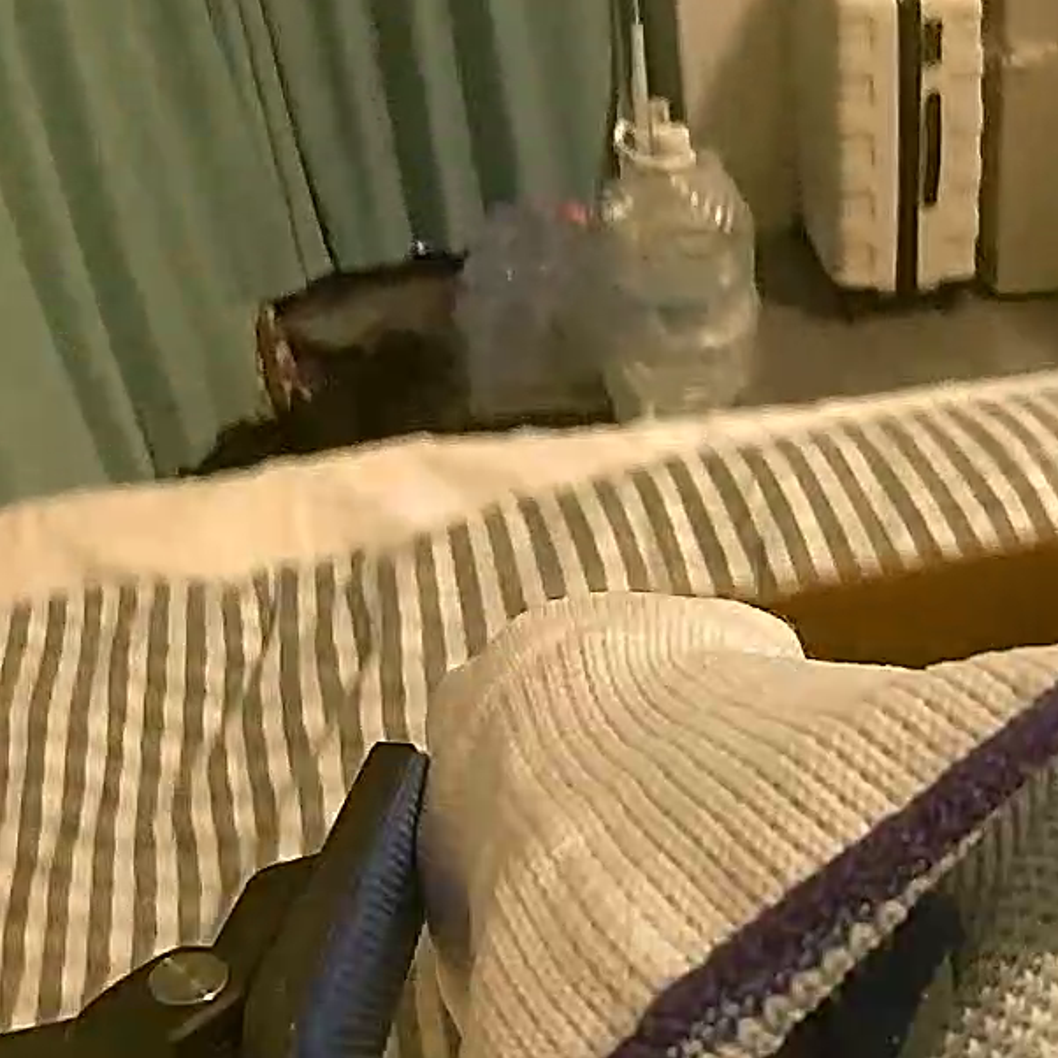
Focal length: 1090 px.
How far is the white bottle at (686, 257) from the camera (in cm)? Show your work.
Physical size ~ 24.6 cm
Edge pixels: (599, 259), (752, 256)
Size in pixels = sqrt((752 - 599)**2 + (259 - 256)**2) = 153 px
Depth = focal length * physical size / size in pixels = 1090 * 24.6 / 153 = 175.3 cm
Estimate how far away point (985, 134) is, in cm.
183.8
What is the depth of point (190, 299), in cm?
157.7
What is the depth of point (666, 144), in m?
1.649
